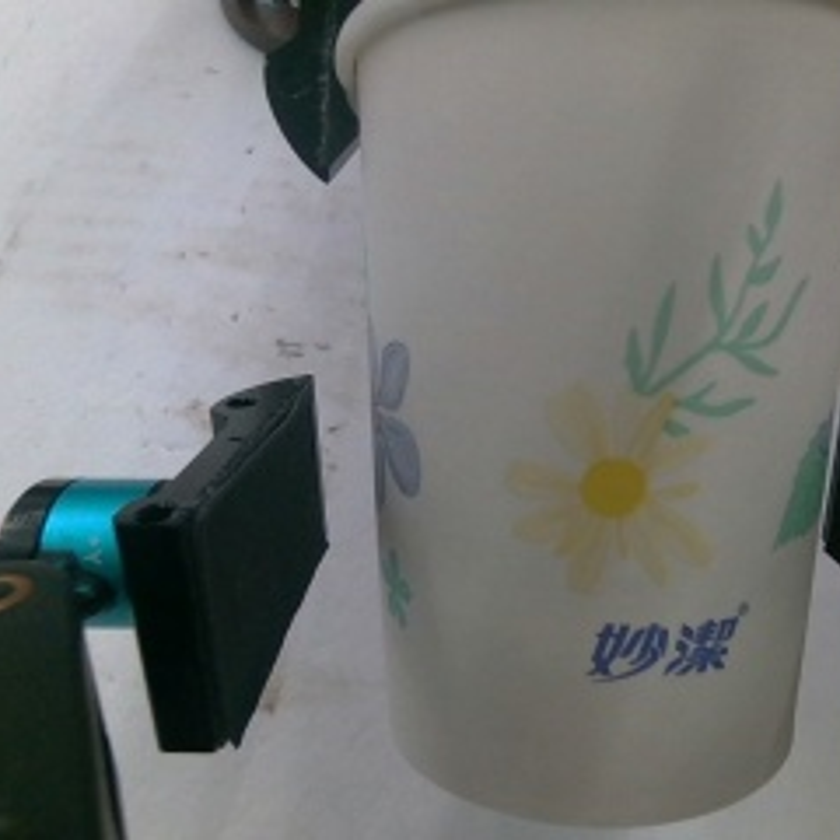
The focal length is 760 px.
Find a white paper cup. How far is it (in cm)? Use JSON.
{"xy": [614, 141], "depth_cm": 5.6}
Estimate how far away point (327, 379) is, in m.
0.223
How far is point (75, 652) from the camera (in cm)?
5.9
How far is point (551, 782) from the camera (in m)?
0.075
